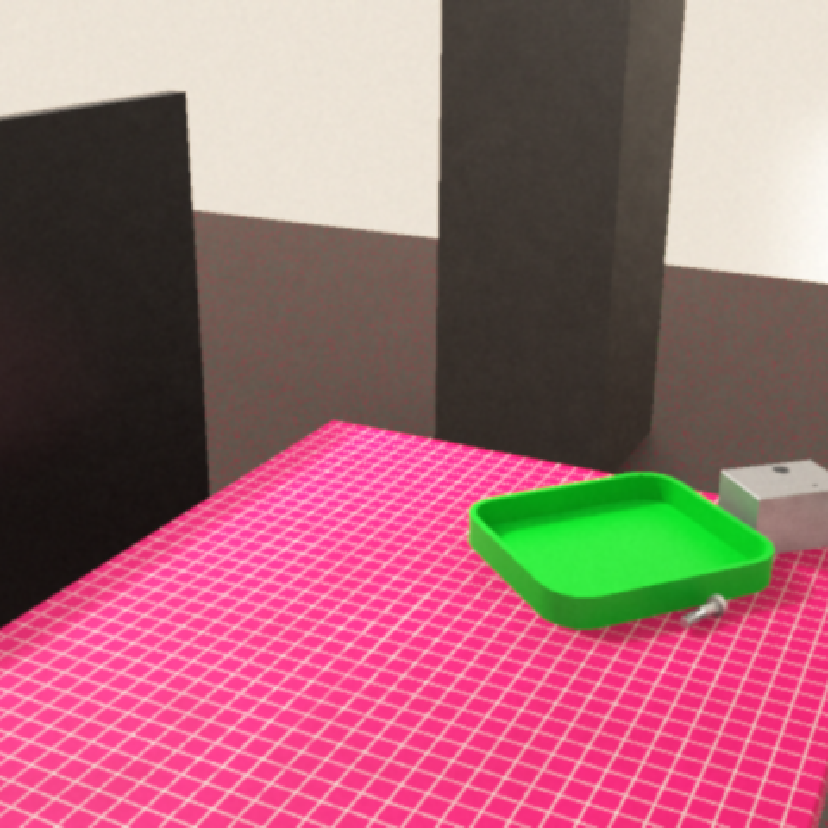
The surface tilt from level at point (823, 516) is 90 deg.
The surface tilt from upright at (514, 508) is 0 deg.
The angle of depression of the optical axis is 21 deg.
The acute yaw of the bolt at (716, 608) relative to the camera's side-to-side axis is 40 deg.
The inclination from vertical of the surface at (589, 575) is 90 deg.
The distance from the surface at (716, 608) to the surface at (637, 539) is 12.4 cm.
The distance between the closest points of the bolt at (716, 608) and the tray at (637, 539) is 0.7 cm.
